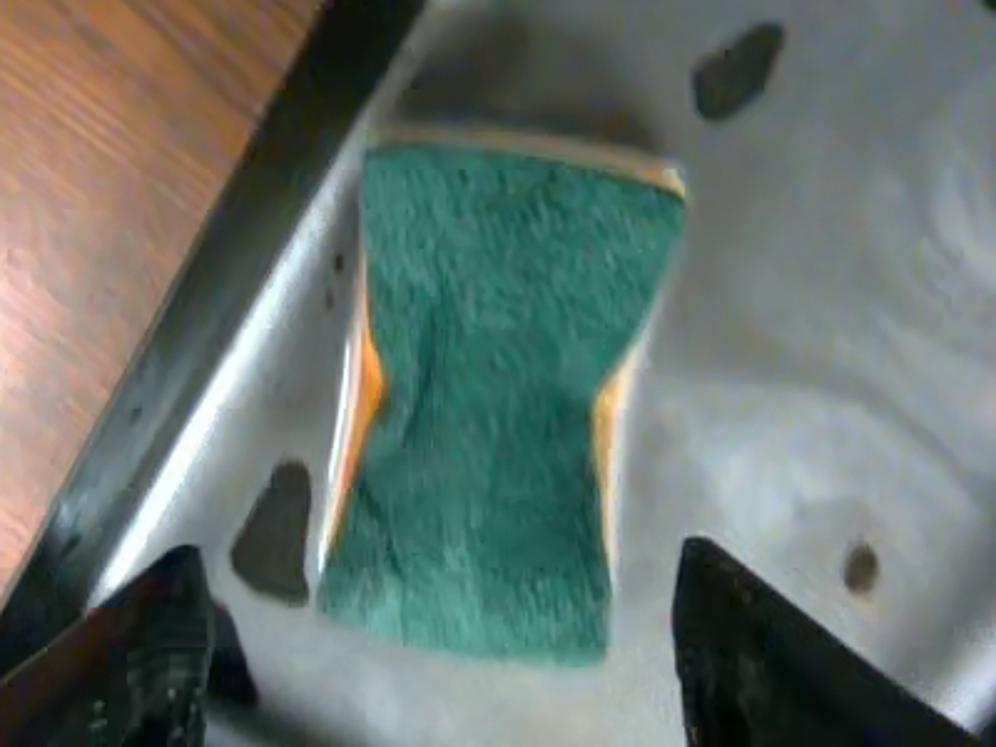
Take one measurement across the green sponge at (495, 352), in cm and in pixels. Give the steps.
Physical size ≈ 9.0 cm
Edge pixels: (442, 648), (531, 156)
Size in pixels = √((531 - 442)² + (648 - 156)²) = 500 px
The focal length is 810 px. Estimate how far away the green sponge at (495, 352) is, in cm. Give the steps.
Depth = focal length · physical size / size in pixels = 810 · 9.0 / 500 = 14.6 cm
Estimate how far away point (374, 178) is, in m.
0.140
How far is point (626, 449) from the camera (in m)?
0.170
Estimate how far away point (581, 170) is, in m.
0.138
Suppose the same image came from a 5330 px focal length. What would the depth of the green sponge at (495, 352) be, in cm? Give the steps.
Depth = focal length · physical size / size in pixels = 5330 · 9.0 / 500 = 95.9 cm
